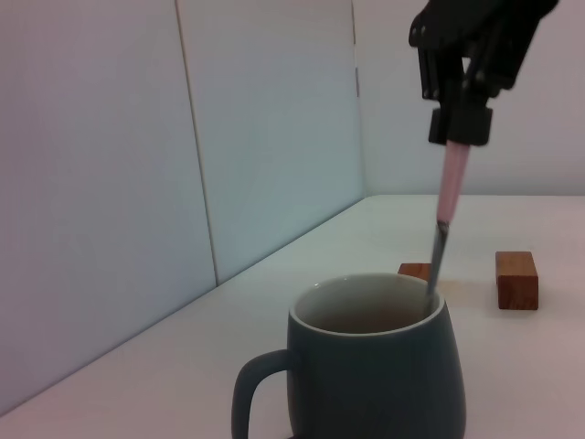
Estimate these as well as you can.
(1) Depth estimate for point (393,46), please. Answer in a sentence.
Solution: From where the picture was taken, point (393,46) is about 31.8 inches away.
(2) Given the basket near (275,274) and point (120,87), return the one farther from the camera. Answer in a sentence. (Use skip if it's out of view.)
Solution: skip
